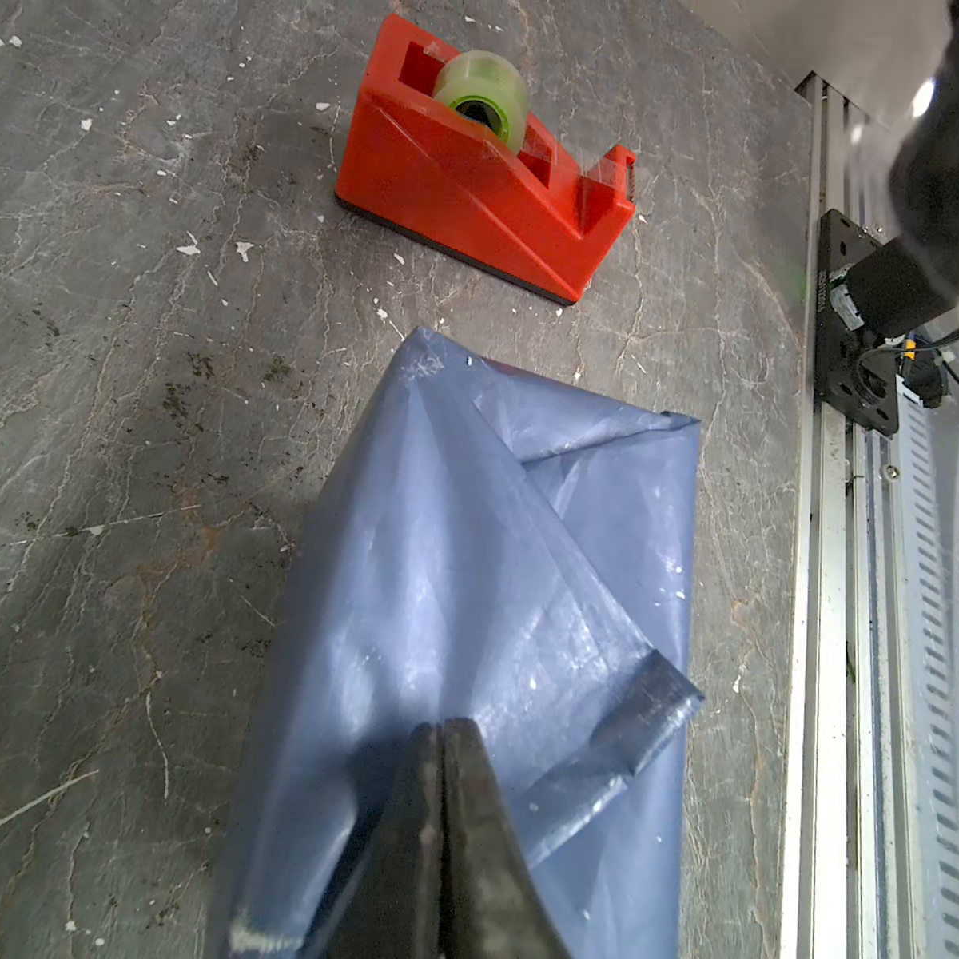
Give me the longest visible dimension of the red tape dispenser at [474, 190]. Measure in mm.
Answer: 141
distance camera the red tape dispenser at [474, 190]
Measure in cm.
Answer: 26.9
